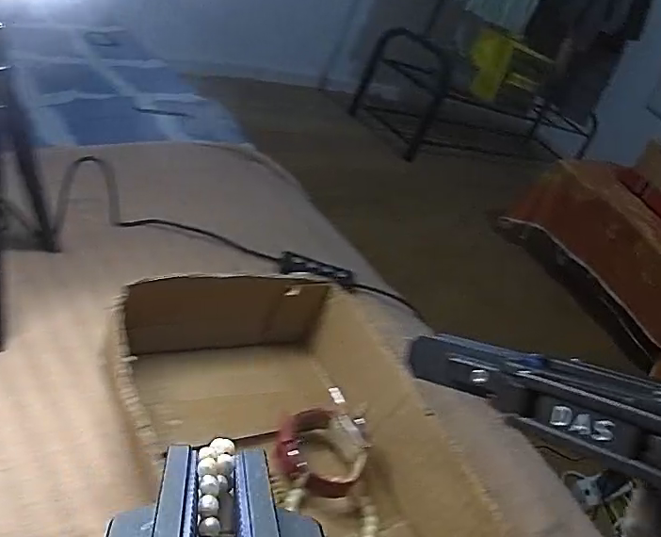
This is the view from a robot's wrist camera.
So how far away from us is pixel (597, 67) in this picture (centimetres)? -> 227.3
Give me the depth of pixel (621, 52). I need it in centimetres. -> 219.2
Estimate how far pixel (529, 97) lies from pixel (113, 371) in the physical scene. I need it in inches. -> 92.8
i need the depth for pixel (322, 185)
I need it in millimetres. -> 1535
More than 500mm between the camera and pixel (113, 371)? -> no
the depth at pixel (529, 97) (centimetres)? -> 229.9
